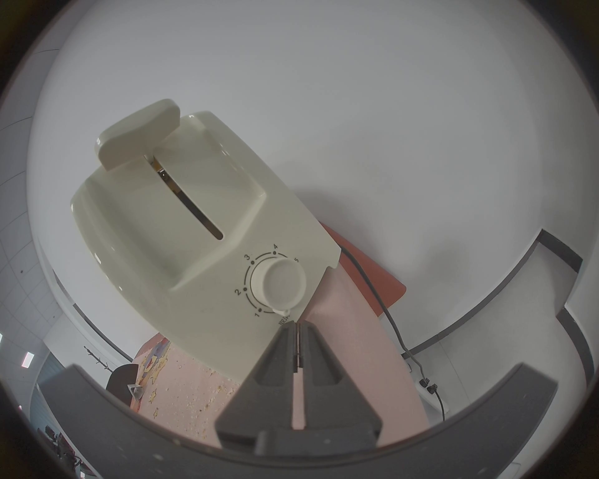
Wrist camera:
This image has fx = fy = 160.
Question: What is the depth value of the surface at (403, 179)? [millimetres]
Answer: 240

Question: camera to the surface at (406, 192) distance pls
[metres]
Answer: 0.250

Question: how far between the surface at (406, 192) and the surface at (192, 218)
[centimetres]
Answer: 30.9

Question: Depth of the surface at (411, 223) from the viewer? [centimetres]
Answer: 27.5

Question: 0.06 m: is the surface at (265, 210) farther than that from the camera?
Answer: yes

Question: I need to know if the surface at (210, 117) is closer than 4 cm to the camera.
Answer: no

